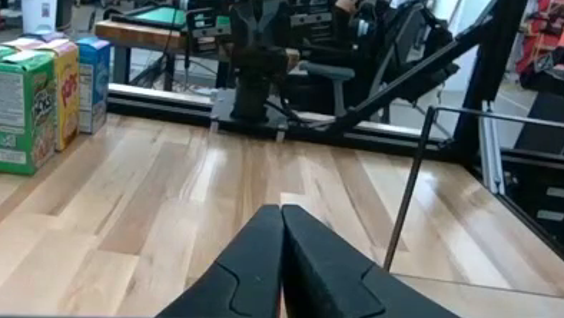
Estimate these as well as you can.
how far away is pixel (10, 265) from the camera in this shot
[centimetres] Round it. Approximately 36 cm
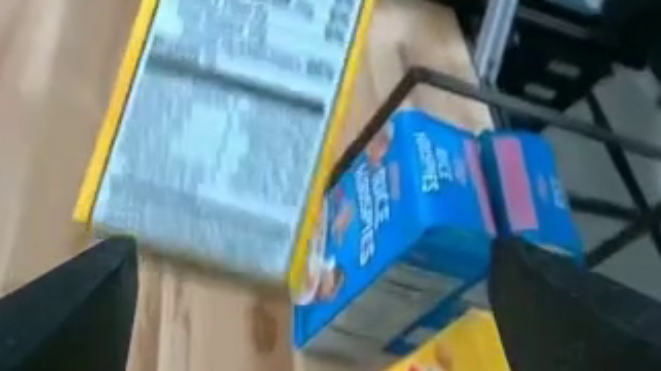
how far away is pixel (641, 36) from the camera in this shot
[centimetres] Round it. Approximately 83 cm
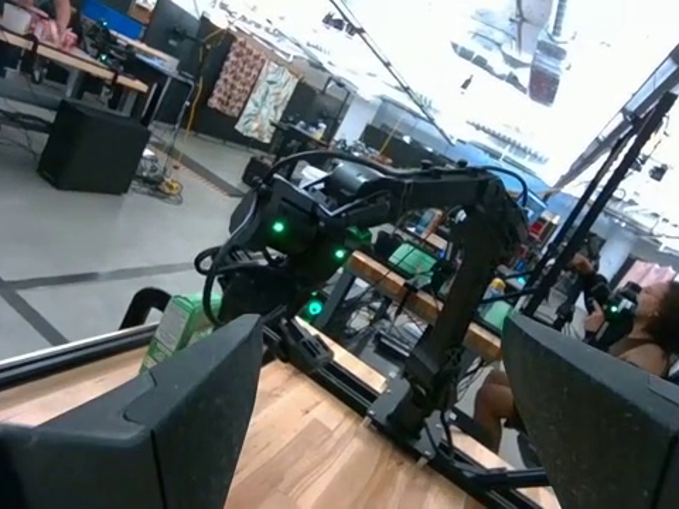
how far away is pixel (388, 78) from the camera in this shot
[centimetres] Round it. Approximately 502 cm
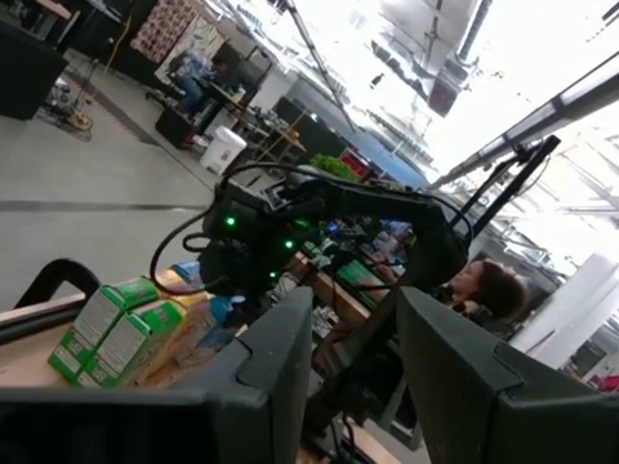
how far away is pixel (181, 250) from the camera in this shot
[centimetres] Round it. Approximately 314 cm
